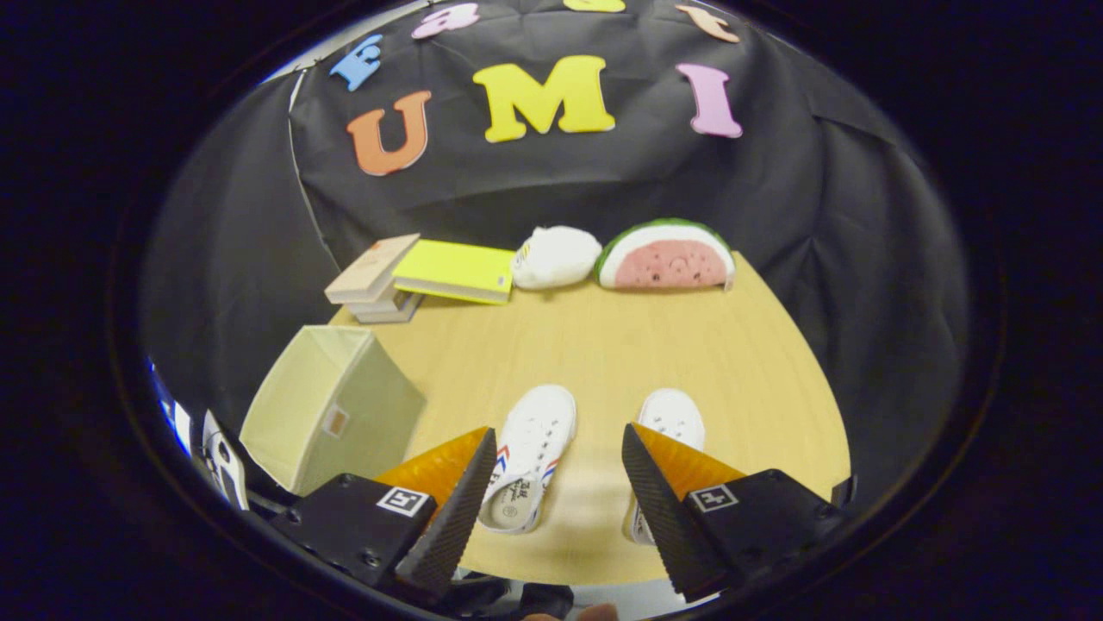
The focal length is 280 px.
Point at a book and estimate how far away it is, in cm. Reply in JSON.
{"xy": [450, 270], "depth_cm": 51.3}
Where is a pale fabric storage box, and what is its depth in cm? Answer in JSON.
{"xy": [334, 410], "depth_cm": 20.3}
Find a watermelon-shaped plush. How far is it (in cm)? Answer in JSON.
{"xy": [668, 255], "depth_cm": 45.6}
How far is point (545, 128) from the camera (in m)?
0.522
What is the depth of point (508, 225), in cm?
71.0
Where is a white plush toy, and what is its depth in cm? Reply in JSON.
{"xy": [557, 255], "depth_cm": 49.9}
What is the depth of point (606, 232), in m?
0.708
